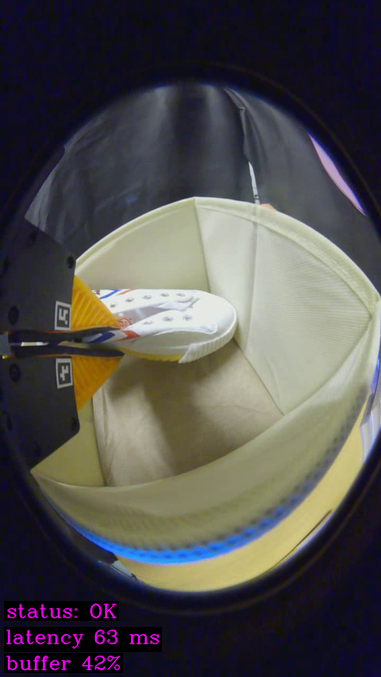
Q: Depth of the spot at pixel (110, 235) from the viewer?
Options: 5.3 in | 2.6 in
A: 5.3 in
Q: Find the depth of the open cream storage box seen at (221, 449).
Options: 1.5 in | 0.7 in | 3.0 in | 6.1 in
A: 6.1 in
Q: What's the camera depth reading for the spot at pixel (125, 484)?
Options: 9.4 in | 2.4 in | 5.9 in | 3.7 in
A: 5.9 in
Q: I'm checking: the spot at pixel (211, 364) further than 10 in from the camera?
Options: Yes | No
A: No
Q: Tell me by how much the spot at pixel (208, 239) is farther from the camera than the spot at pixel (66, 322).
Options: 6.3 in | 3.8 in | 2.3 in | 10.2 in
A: 3.8 in
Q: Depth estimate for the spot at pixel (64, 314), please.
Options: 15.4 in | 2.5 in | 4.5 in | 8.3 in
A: 2.5 in
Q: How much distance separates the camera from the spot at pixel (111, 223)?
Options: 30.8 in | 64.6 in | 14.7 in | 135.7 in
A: 14.7 in
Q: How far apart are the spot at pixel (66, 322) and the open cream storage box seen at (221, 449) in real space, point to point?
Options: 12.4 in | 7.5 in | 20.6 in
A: 7.5 in
